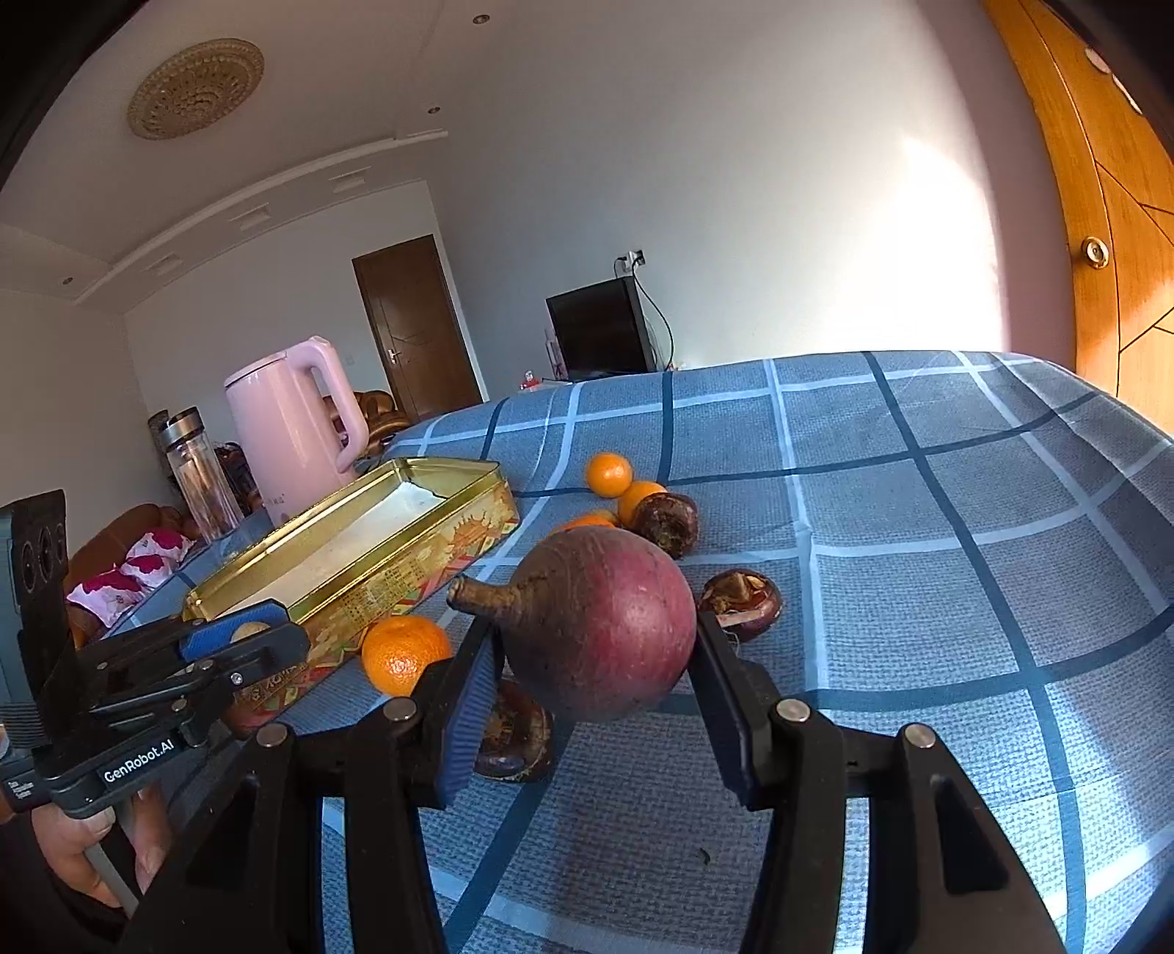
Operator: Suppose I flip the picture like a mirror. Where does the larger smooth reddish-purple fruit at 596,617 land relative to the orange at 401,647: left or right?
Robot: Left
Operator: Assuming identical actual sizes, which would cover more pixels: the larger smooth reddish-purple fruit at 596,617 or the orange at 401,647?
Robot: The larger smooth reddish-purple fruit
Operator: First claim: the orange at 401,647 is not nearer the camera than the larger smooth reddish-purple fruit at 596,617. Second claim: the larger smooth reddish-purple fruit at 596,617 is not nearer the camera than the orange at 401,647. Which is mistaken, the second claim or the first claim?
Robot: The second claim
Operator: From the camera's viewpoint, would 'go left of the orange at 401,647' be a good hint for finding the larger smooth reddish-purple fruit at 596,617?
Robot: No
